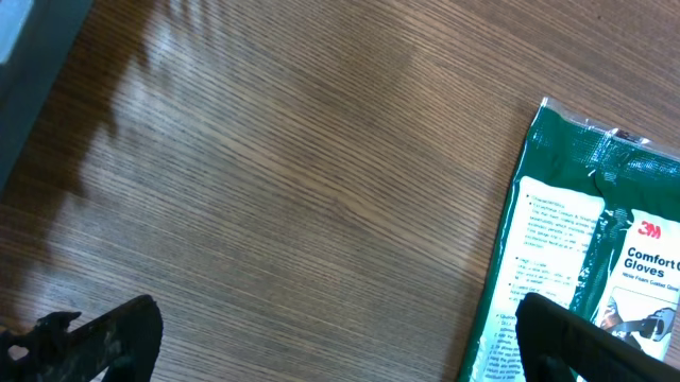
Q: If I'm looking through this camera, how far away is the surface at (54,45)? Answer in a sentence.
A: I'd estimate 15.4 centimetres.
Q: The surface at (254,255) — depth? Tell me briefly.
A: Estimated at 18.5 centimetres.
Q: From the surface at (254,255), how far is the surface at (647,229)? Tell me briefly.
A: 23.2 centimetres
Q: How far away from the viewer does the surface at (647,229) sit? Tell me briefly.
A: 20.5 centimetres from the camera.
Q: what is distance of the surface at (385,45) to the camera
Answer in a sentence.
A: It's about 18.8 centimetres away.
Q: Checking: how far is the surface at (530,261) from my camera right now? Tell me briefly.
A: Looks like 20.2 centimetres.
